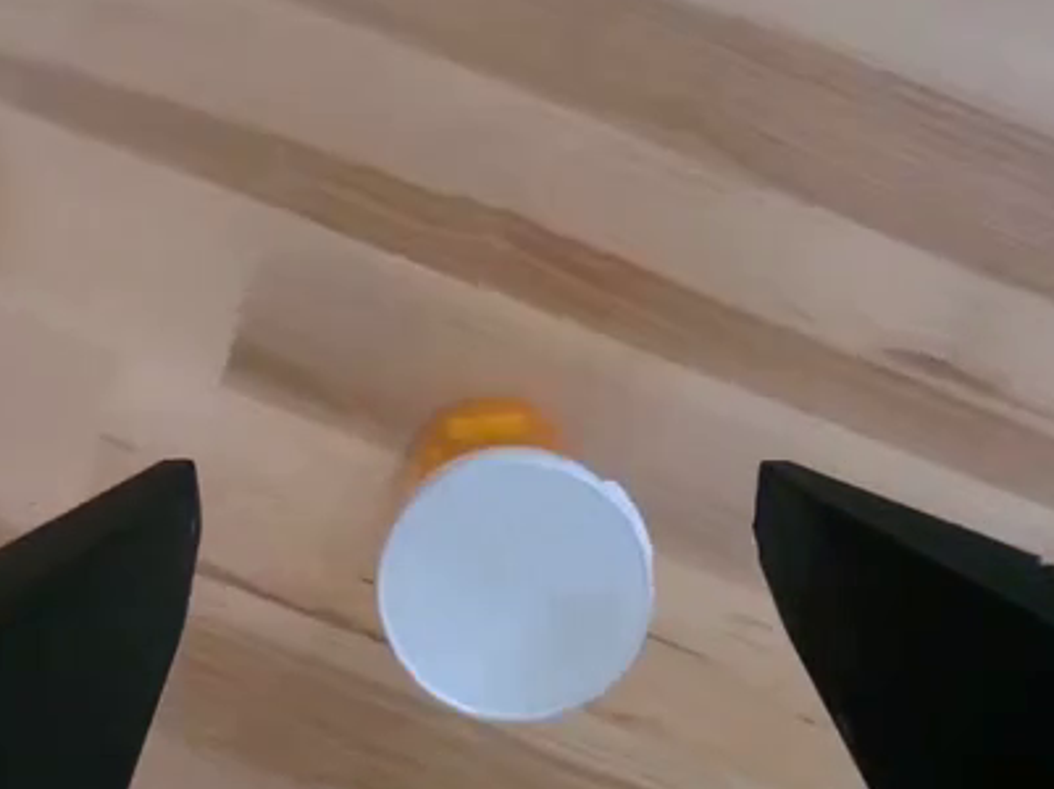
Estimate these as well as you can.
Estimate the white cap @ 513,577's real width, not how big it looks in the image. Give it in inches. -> 1.7 inches
